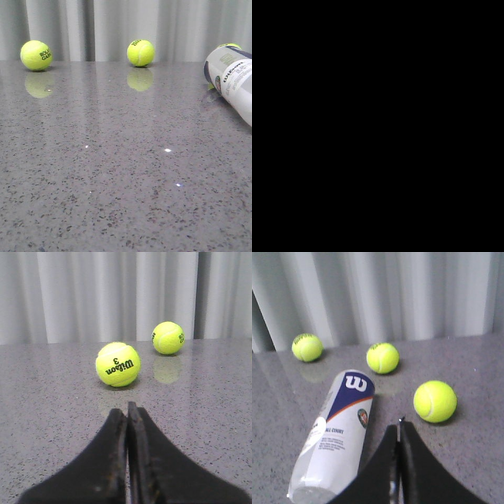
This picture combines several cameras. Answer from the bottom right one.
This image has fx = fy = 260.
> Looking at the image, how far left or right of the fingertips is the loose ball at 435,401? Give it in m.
Right: 0.054 m
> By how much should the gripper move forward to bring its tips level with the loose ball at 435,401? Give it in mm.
244 mm
